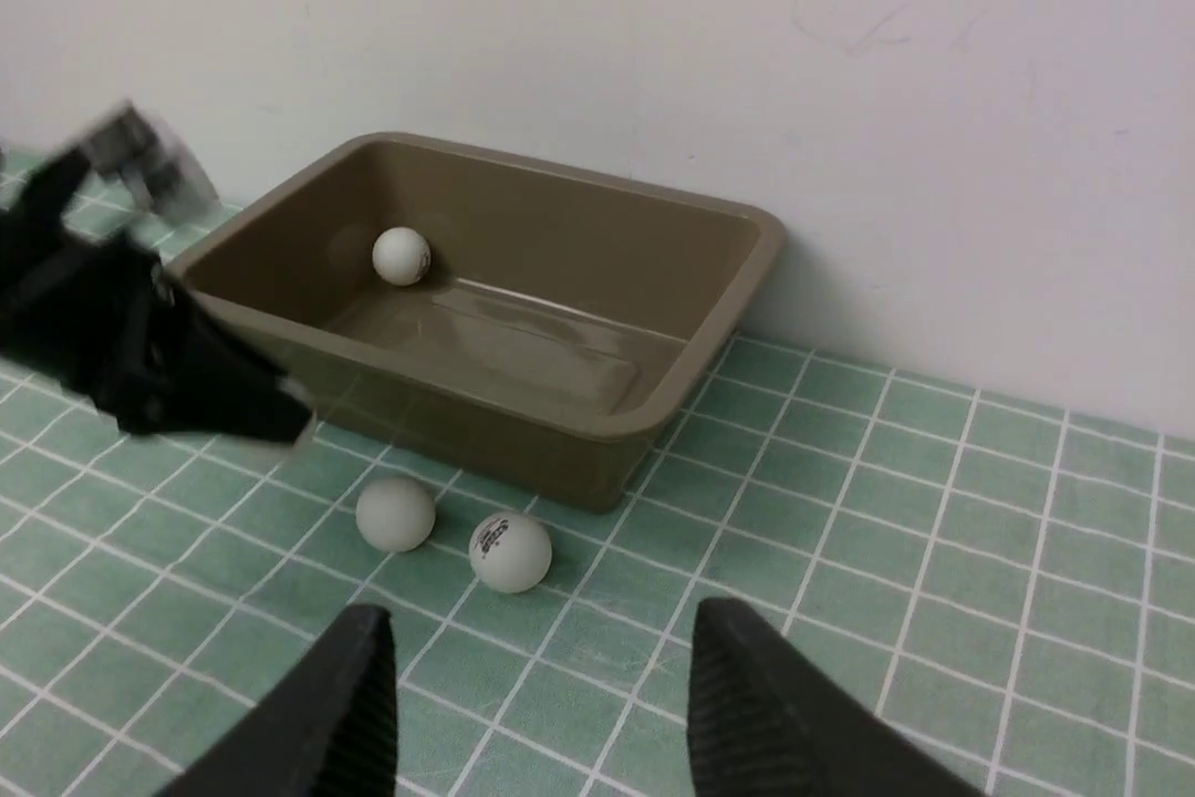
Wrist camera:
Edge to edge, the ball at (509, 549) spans 1.6 inches.
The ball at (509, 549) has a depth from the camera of 18.8 inches.
